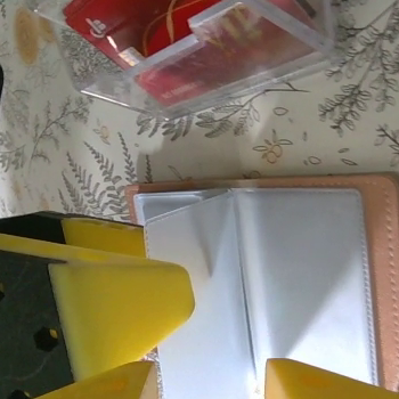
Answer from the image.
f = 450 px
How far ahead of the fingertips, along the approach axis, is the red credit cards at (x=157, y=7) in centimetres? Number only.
10.0
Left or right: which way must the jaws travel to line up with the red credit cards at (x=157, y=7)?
left
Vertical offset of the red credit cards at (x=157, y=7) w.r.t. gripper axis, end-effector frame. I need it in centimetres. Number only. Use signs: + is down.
-7.1
